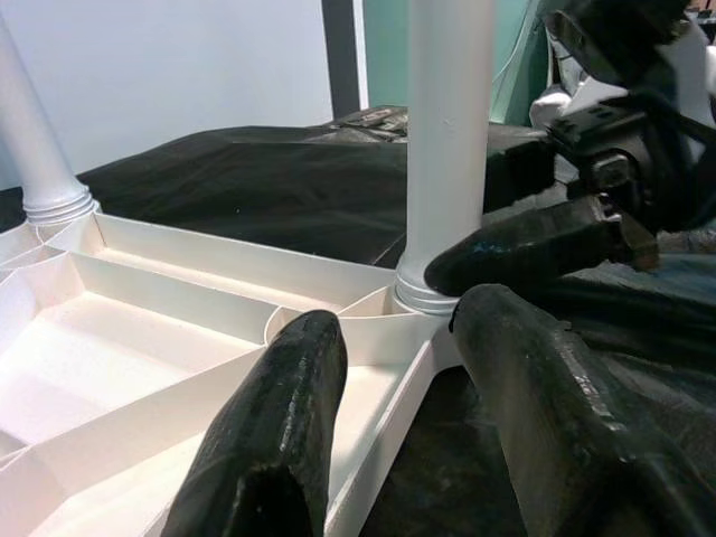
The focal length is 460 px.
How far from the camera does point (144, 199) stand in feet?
1.36

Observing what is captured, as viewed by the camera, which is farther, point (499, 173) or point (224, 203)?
point (224, 203)

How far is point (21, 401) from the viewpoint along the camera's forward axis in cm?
20.7

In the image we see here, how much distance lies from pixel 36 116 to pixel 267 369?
0.33 metres

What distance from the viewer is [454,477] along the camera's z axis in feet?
0.49

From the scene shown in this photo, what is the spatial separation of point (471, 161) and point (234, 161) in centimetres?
36.2

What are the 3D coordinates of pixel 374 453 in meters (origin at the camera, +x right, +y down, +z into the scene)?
(0.005, 0.056, 0.138)

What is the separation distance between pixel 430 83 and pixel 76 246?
0.911 ft

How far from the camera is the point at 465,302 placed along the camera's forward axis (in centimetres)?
10.0

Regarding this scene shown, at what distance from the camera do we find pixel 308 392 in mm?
67

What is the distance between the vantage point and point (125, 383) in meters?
0.21

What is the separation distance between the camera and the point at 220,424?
0.06 meters

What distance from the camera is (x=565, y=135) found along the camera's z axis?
182mm

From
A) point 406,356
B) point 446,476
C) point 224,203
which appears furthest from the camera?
point 224,203

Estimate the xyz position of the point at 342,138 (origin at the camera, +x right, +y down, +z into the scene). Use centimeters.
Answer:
(-1.9, -15.4, 50.3)

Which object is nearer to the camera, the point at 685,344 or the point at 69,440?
the point at 69,440

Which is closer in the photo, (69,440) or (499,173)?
(69,440)

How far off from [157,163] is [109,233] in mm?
206

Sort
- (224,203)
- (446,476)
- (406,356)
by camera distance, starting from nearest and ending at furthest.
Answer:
(446,476)
(406,356)
(224,203)

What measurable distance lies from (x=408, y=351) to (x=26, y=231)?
292 mm

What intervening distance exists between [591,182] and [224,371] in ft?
0.54

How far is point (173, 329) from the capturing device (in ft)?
0.79

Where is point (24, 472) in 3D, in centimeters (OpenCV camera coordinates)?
(-10.8, 6.4, 14.1)
